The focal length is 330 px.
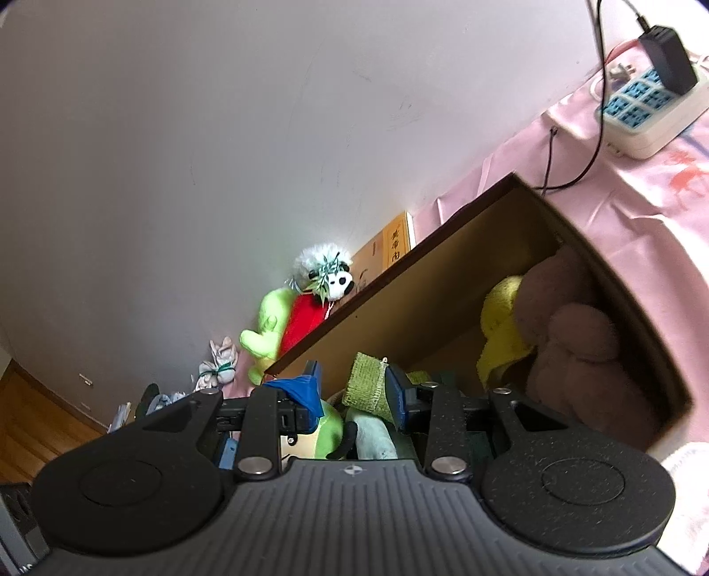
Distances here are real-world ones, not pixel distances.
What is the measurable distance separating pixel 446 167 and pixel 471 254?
0.283 m

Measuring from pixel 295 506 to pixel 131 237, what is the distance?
2.501 ft

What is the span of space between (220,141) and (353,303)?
38.1cm

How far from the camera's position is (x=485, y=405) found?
86mm

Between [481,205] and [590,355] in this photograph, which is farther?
[481,205]

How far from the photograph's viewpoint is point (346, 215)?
21.83 inches

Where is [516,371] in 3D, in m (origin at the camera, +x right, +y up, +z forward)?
(0.119, -0.061, 0.217)

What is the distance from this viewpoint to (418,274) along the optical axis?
269 mm

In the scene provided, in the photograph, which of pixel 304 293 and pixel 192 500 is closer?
pixel 192 500

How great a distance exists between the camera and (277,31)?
354mm

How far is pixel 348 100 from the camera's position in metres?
0.425

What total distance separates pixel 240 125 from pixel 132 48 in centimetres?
26.6

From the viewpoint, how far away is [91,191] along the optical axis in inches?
20.97

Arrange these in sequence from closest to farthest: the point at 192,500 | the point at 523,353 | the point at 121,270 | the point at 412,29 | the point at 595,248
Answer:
the point at 192,500, the point at 595,248, the point at 523,353, the point at 412,29, the point at 121,270

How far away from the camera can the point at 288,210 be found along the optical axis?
554mm

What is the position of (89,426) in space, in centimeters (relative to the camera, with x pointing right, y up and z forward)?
(-194.4, -101.0, 167.1)

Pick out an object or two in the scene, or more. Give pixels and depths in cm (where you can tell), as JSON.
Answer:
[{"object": "brown plush", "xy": [571, 349], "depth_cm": 14.6}, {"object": "green cloth roll", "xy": [367, 385], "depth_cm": 25.2}, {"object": "box", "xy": [443, 270], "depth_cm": 26.5}, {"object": "power strip", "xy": [642, 106]}]

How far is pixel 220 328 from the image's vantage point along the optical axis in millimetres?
780
